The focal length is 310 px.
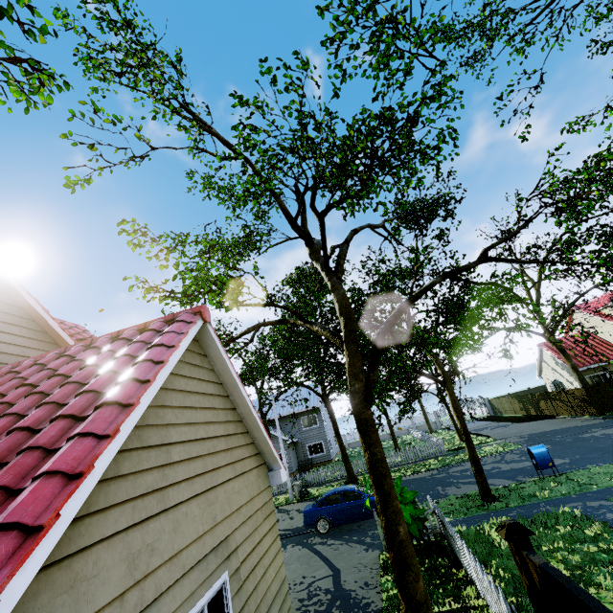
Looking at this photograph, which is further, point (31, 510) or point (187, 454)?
point (187, 454)

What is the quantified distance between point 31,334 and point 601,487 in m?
18.7

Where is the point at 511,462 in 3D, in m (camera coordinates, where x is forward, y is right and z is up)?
(17.14, 11.49, -8.70)

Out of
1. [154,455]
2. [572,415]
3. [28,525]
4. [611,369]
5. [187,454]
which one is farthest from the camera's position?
[611,369]

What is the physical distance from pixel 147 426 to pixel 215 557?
7.50 ft

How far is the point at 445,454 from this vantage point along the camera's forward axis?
23.8m

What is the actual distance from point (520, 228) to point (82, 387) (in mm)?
9018

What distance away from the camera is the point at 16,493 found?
258 centimetres

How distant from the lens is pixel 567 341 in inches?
1281

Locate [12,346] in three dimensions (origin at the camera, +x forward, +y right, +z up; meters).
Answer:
(7.38, -7.07, -0.96)

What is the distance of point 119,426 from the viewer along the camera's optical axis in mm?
3055

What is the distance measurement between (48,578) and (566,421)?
1289 inches

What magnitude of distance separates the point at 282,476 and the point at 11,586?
20.2 ft

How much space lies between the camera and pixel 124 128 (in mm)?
5941

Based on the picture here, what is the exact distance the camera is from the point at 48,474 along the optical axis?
2.53 m

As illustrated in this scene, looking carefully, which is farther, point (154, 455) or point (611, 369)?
point (611, 369)

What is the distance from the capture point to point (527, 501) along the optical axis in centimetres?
1125

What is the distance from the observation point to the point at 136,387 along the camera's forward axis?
360 cm

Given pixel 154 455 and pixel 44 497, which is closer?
pixel 44 497

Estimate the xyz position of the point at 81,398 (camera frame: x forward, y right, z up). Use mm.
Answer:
(3625, -2656, -1093)

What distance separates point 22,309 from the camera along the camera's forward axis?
787 cm

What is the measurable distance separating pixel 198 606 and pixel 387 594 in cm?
599

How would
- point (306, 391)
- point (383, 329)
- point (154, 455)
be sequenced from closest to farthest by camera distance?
point (154, 455) → point (383, 329) → point (306, 391)
